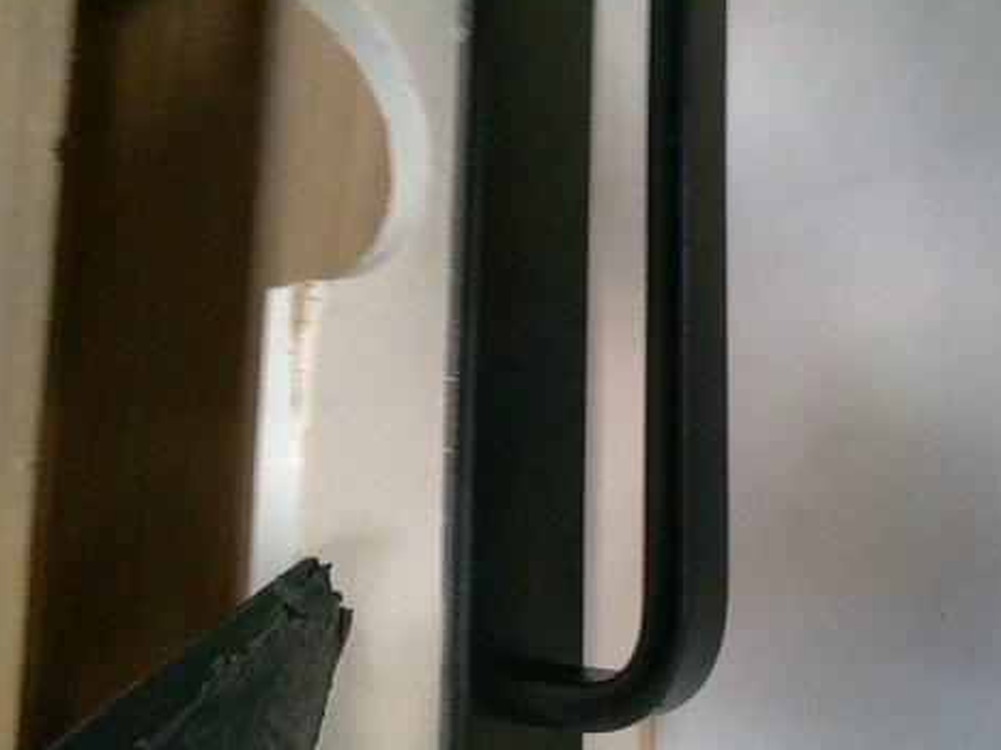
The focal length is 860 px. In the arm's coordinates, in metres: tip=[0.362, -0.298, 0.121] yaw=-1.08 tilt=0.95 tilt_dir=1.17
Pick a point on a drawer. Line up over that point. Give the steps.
Drawer: at (688, 338)
Spot straight below the gripper: (683, 591)
Offset right in the image ≈ 0.004 m
Offset up in the image ≈ 0.029 m
Image right, in the arm's axes = (cos(yaw), sin(yaw)) = (cos(-1.08), sin(-1.08)) = (0.471, -0.882)
Image up, in the arm's axes = (-sin(yaw), cos(yaw)) = (0.882, 0.471)
Move = offset right * image right + offset up * image up = 0.004 * (0.471, -0.882) + 0.029 * (0.882, 0.471) = (0.027, 0.010) m
Goal = tip + move = (0.362, -0.298) + (0.027, 0.010) = (0.389, -0.288) m
Length of the move = sqrt(0.027^2 + 0.010^2) = 0.029 m
Lined up to begin with (within 0.02 m)? 0.029 >= 0.02, so no
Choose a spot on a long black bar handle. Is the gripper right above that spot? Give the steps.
Long black bar handle: at (686, 295)
Spot straight below the gripper: (683, 591)
Offset right in the image ≈ 0.004 m
Offset up in the image ≈ 0.034 m
Image right, in the arm's axes = (cos(yaw), sin(yaw)) = (cos(-1.08), sin(-1.08)) = (0.471, -0.882)
Image up, in the arm's axes = (-sin(yaw), cos(yaw)) = (0.882, 0.471)
Move = offset right * image right + offset up * image up = 0.004 * (0.471, -0.882) + 0.034 * (0.882, 0.471) = (0.032, 0.012) m
Goal = tip + move = (0.362, -0.298) + (0.032, 0.012) = (0.394, -0.286) m
Length of the move = sqrt(0.032^2 + 0.012^2) = 0.034 m
Lined up (within 0.02 m)? 0.034 >= 0.02, so no
